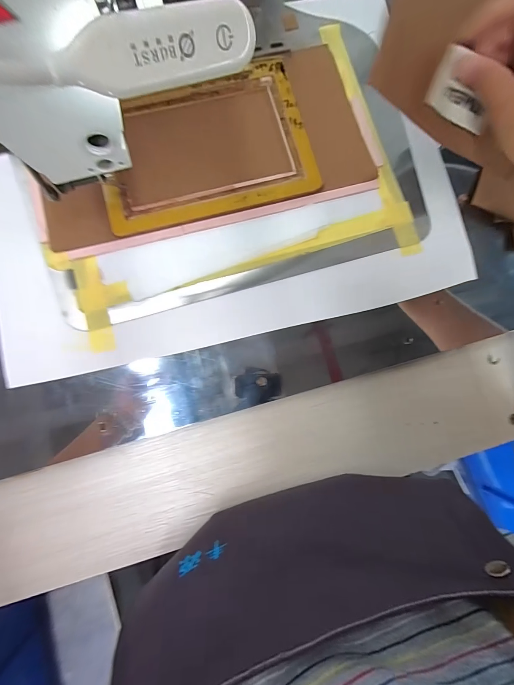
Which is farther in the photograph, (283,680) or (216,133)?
(216,133)

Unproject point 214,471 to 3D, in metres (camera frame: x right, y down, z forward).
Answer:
(-0.043, 0.131, 0.310)

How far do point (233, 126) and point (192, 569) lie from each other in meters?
0.430

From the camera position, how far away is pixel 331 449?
0.323 metres

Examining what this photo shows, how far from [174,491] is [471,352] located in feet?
1.160

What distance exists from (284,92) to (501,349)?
0.380 meters

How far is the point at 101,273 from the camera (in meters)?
0.319

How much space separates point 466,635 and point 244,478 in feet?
0.640

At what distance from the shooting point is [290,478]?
0.315 metres

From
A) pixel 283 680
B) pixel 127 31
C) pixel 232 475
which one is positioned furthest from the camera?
pixel 232 475

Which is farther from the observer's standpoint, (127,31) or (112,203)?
(112,203)

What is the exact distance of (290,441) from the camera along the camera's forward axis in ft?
1.054

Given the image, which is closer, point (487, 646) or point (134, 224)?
point (487, 646)

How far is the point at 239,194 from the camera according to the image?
329mm

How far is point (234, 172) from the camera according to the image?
1.101 ft

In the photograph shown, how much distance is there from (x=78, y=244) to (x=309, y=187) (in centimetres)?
25.7

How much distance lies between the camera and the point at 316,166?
1.112 feet

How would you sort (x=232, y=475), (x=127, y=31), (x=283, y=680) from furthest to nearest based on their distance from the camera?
(x=232, y=475)
(x=283, y=680)
(x=127, y=31)

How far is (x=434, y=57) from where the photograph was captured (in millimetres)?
229

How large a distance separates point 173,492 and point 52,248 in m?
0.276

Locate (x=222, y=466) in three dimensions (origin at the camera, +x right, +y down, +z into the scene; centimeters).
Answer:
(-3.5, 12.6, 31.2)

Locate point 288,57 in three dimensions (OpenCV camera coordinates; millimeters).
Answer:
(37, -331, 356)

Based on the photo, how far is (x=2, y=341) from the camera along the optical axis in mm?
305
